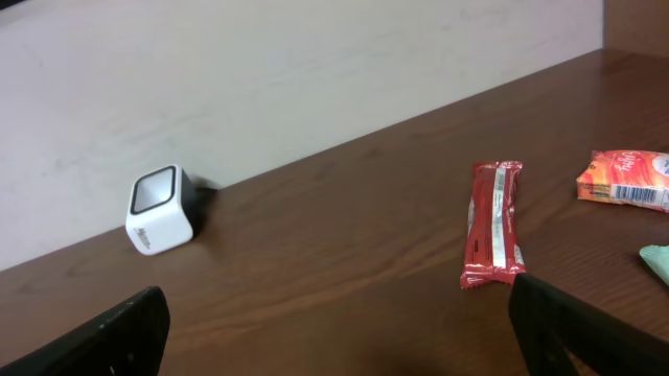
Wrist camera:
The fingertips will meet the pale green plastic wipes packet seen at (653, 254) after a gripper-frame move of 9 inches right, 3 inches down and 5 inches forward.
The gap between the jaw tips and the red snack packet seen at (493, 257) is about 9 inches.
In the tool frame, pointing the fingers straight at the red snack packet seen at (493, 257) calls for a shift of 5 inches right and 4 inches down.
